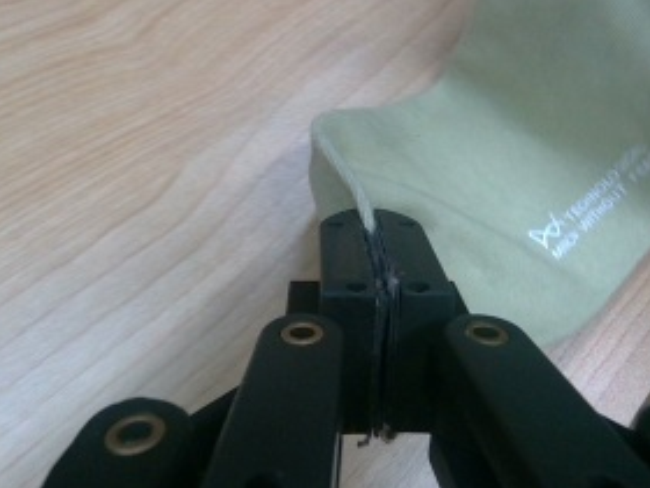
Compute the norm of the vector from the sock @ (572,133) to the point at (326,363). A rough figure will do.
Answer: 12 centimeters
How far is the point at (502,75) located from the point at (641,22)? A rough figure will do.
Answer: 4 centimeters
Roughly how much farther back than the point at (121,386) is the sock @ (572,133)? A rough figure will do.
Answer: 3 centimeters
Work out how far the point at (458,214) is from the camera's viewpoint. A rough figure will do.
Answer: 13 centimeters
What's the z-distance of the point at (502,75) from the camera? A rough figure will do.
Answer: 16 centimeters
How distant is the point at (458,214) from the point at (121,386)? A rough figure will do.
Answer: 9 centimeters
